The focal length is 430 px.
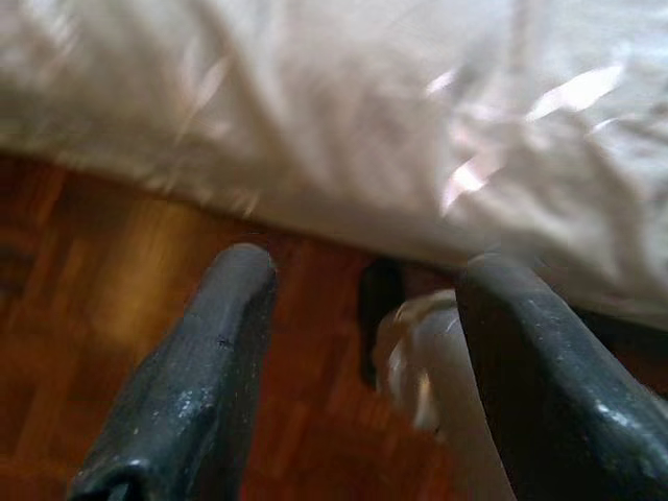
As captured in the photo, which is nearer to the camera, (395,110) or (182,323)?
(182,323)

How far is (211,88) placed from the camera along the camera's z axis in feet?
0.761

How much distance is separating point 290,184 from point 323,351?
1.730ft

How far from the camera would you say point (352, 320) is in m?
0.722

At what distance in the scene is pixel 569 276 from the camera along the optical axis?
24.6 cm

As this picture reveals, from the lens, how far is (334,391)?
722mm

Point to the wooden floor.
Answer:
[126,314]

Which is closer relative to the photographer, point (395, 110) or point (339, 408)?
point (395, 110)

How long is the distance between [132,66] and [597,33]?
0.247 metres

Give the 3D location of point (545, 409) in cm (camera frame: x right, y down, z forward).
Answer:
(3.2, 2.5, 6.3)

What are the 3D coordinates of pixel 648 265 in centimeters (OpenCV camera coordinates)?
(16.9, 1.0, 22.5)

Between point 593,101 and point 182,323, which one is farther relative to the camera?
point 593,101

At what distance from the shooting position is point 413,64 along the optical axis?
0.702ft

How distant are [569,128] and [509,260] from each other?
0.503ft

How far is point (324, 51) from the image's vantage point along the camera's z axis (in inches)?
8.63

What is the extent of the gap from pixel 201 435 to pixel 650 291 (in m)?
0.273

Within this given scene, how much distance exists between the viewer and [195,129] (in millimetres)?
242

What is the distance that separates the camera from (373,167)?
0.228 metres
